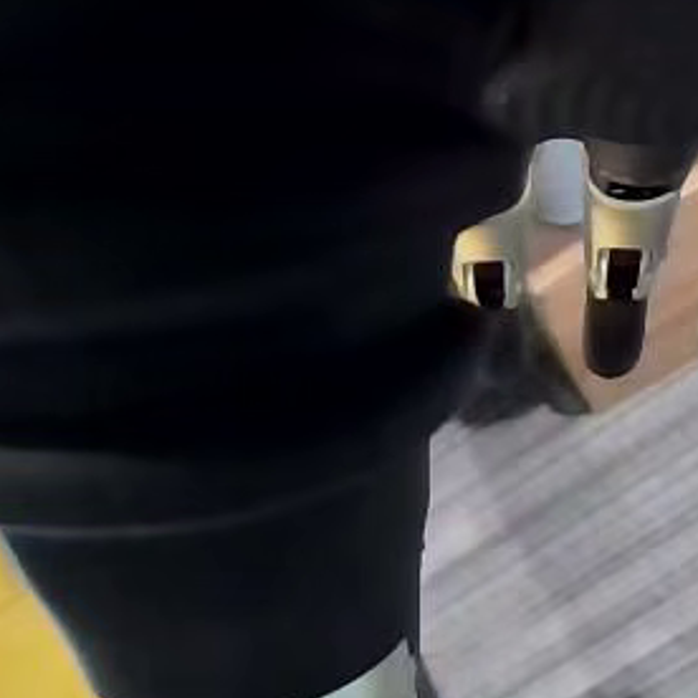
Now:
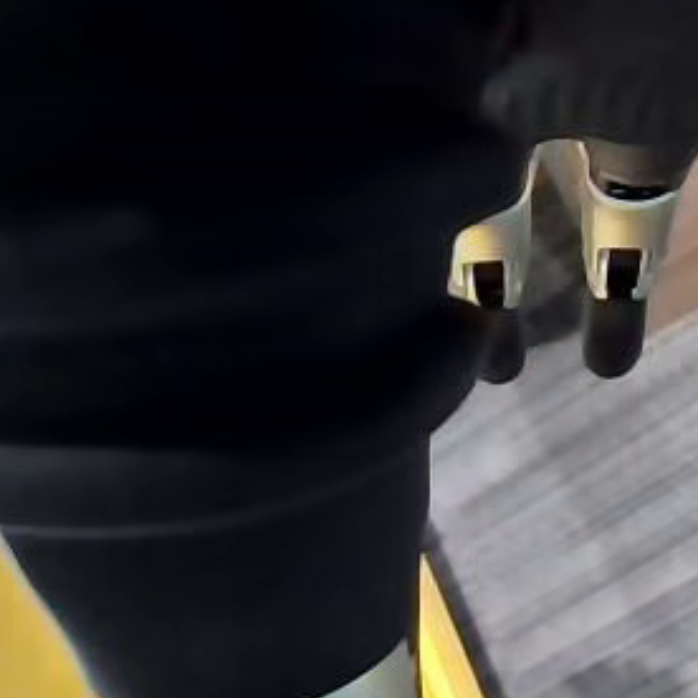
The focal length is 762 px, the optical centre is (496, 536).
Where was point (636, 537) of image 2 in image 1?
[597, 610]
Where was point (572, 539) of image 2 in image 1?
[535, 613]
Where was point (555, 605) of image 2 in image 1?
[519, 680]
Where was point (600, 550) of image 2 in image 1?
[563, 622]
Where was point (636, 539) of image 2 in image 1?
[597, 613]
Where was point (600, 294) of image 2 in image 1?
on the gripper
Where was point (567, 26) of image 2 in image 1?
on the gripper
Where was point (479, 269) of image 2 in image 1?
on the gripper
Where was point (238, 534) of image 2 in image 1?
on the gripper
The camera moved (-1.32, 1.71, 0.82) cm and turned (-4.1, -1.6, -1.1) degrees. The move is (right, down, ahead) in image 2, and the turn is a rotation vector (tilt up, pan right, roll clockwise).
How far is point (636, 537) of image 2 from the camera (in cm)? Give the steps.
In image 1: (597, 610)
Lens distortion: small
Corrected for the turn = (597, 610) rotated by (4.1, 1.6, 1.1) degrees = (617, 558)
Parallax in y = 558 - 537 = 21 px
Pixels from centre = 558 - 536 = 22 px
Depth = (focal length * move down - pixels from centre * move ahead) / parallax = (762 * 1.71 - 22 * 0.82) / 21 = (1303.02 - 18.04) / 21 = 1284.98 / 21 = 61.2 cm
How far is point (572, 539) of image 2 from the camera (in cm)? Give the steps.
In image 1: (535, 613)
Lens distortion: small
Corrected for the turn = (535, 613) rotated by (4.1, 1.6, 1.1) degrees = (555, 559)
Parallax in y = 559 - 539 = 20 px
Pixels from centre = 559 - 536 = 23 px
Depth = (focal length * move down - pixels from centre * move ahead) / parallax = (762 * 1.71 - 23 * 0.82) / 20 = (1303.02 - 18.86) / 20 = 1284.16 / 20 = 64.2 cm
